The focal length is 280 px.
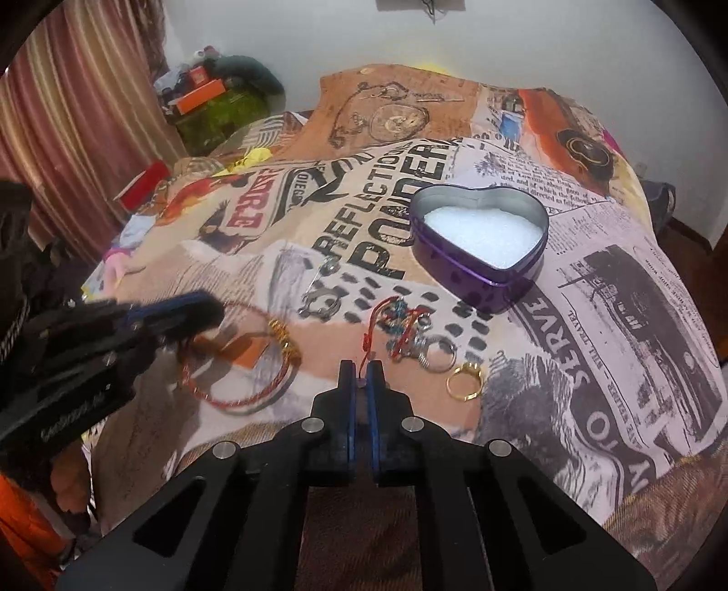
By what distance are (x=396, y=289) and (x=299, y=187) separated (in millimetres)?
203

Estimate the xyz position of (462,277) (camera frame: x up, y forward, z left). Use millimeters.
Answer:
(13, 151, -61)

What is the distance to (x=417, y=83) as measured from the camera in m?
0.491

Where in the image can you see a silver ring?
(439, 353)

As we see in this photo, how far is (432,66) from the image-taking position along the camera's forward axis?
0.955 metres

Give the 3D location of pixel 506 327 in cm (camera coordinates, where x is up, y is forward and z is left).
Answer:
(-1.5, 14.2, -8.6)

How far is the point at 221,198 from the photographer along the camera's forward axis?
31.6 centimetres

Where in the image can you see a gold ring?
[464, 380]

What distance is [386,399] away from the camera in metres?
0.093

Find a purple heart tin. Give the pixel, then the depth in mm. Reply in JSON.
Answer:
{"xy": [482, 237], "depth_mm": 164}

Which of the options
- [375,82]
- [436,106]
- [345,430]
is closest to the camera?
[345,430]

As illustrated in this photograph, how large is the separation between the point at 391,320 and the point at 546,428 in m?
0.104

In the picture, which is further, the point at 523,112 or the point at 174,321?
the point at 523,112

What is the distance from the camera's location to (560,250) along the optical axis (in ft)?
0.563

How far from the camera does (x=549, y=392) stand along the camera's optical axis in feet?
0.365

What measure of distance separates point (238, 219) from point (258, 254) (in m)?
0.115

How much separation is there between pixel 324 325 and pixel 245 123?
1674 mm

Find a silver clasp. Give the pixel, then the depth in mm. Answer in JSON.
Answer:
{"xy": [321, 307], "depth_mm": 171}

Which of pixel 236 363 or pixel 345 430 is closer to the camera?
pixel 345 430

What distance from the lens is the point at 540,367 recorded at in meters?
0.122

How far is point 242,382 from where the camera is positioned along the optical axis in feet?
0.451

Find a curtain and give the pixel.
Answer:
[68,137]
